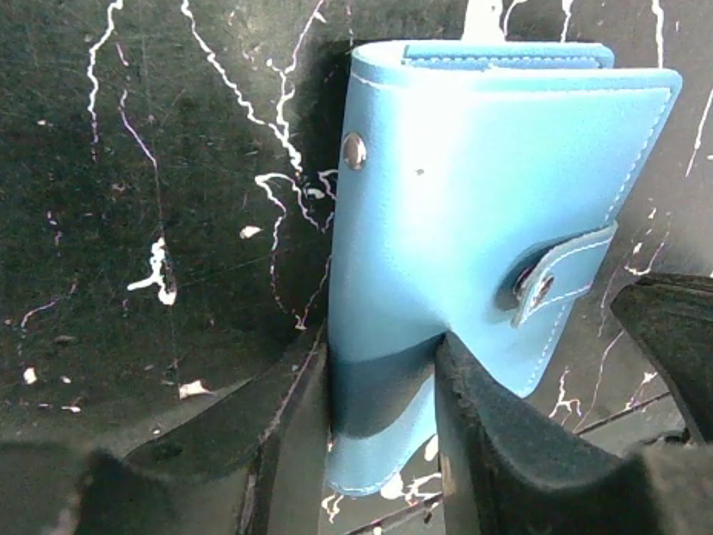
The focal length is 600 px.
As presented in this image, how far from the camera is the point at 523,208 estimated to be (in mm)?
124

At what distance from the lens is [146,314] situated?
123mm

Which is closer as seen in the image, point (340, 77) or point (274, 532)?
point (274, 532)

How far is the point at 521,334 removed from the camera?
159 millimetres

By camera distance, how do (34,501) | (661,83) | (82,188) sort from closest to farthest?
(34,501), (82,188), (661,83)

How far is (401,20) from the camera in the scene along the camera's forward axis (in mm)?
110

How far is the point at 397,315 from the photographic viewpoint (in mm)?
122

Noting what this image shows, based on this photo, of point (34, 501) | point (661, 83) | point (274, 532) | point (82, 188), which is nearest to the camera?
point (34, 501)

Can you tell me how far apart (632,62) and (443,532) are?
20.9 cm

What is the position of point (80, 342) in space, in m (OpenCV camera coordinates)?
(-0.054, 0.015, 0.120)

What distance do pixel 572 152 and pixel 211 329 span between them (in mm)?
85

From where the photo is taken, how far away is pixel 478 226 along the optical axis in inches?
4.69

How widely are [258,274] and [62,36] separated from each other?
5.9 cm

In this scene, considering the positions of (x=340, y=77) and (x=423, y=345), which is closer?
(x=340, y=77)

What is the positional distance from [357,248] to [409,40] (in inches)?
1.55

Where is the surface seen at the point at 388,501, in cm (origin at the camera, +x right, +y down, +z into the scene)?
(1.2, 8.5, 21.9)

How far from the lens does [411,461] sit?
20.8cm

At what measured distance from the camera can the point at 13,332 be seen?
0.369ft

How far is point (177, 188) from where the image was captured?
0.362ft

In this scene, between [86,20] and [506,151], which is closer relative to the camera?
[86,20]

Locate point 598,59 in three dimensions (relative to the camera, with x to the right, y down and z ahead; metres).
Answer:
(0.055, -0.047, 0.133)

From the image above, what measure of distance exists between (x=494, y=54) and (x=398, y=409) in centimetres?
8.2

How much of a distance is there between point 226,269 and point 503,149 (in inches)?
2.37
